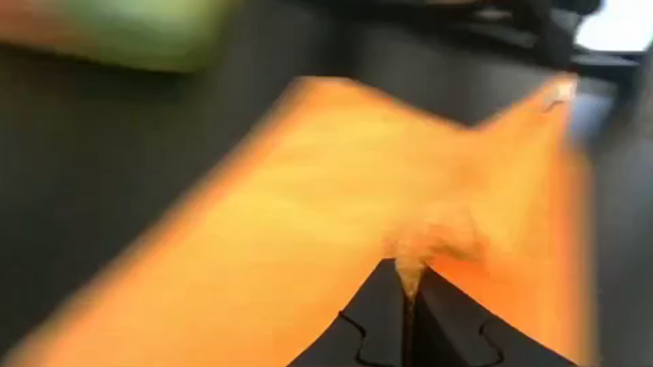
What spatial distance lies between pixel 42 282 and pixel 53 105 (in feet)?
0.447

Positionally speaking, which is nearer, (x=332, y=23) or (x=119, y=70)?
(x=119, y=70)

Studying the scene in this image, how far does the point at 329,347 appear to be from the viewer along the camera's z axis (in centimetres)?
6.3

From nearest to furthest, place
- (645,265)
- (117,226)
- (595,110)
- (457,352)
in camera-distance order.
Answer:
(457,352)
(117,226)
(645,265)
(595,110)

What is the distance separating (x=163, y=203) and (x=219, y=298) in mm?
67

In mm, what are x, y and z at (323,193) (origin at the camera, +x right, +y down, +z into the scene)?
(-2, 6, 266)

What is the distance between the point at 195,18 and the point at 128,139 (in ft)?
0.362

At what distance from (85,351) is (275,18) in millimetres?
357

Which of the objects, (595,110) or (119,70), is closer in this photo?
(119,70)

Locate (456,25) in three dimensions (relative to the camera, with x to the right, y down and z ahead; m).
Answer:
(0.148, -0.180, 0.498)

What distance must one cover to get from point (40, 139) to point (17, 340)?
128 millimetres

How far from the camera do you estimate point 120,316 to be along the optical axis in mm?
188

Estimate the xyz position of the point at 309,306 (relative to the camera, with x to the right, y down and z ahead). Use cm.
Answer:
(-0.8, 5.8, 20.6)

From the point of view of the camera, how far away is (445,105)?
0.378m

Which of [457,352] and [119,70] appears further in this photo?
[119,70]

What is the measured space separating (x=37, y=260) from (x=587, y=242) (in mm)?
309

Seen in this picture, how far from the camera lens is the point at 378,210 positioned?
26.1cm

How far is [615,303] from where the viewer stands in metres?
0.239

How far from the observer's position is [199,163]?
26.9 centimetres

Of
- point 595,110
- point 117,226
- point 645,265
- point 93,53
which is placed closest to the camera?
point 117,226

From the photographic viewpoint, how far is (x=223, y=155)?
27.8 centimetres

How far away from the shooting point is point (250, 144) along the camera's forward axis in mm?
291

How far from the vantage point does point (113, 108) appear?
29.5 centimetres
